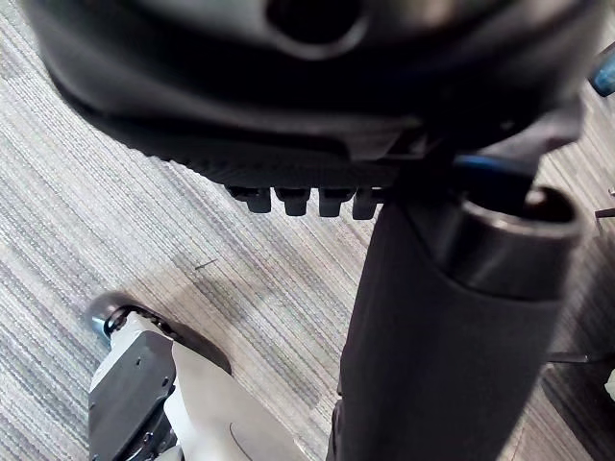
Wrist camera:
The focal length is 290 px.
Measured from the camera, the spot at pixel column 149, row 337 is 252 millimeters away.
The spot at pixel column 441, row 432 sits 52 millimeters from the camera.
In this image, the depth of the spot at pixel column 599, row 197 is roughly 967 millimeters.
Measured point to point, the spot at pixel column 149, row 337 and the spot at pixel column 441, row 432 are 266 millimeters apart.
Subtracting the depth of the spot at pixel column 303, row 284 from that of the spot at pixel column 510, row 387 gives -430 millimeters.
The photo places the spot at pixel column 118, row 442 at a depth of 184 millimeters.
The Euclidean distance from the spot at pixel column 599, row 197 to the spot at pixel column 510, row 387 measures 1321 millimeters.
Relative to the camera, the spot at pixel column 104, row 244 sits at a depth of 403 millimeters.
